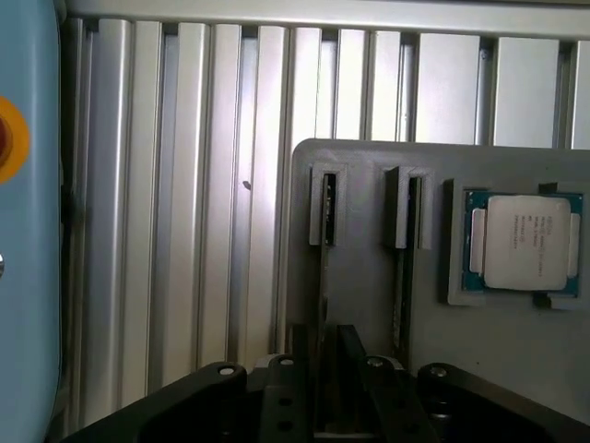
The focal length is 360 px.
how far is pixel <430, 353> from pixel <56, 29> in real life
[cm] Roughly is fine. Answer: It comes to 22 cm.
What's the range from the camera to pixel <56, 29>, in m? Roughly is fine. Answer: That's 0.15 m.
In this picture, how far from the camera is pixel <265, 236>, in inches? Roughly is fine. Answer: Maybe 7 in.
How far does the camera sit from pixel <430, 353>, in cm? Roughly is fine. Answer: It's about 17 cm away.
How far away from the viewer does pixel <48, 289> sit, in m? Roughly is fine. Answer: Looks like 0.15 m.
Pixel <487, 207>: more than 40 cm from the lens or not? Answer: No.
